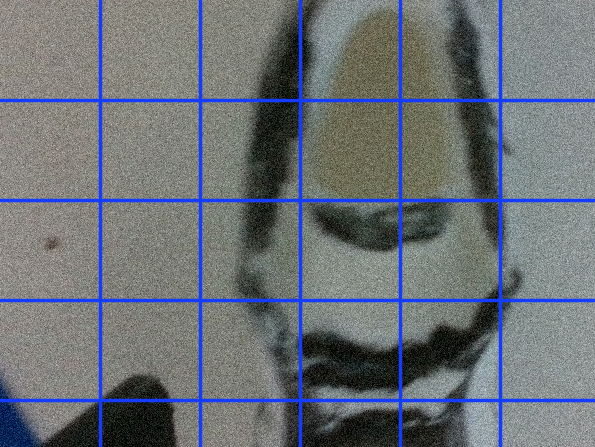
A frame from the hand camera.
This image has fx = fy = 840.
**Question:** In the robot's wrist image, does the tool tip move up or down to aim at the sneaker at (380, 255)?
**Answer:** up

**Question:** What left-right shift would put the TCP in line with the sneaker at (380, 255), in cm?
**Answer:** left by 0.7 centimeters

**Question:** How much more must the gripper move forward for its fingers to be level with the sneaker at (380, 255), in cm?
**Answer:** around 2.9 centimeters

